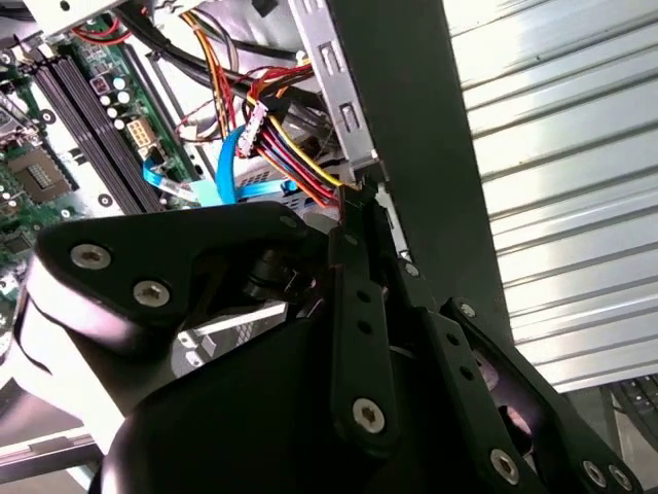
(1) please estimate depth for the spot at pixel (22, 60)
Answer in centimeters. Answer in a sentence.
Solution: The depth of the spot at pixel (22, 60) is 28.1 cm.
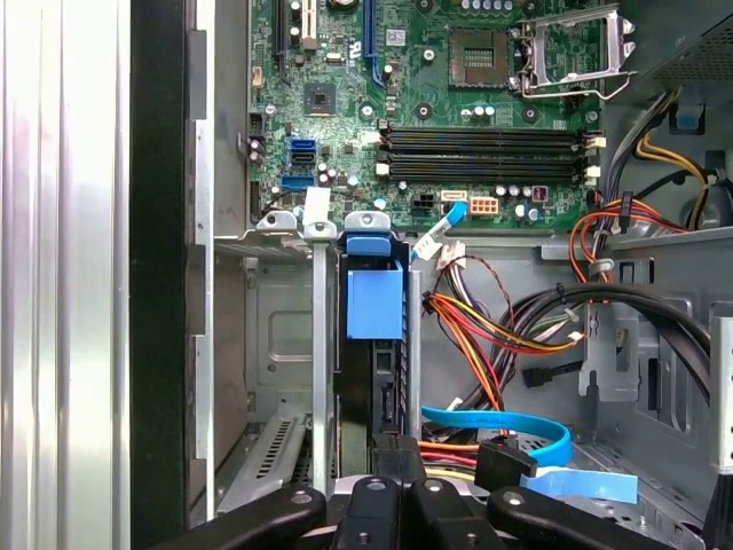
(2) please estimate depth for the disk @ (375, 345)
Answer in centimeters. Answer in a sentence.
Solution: The depth of the disk @ (375, 345) is 18.1 cm.
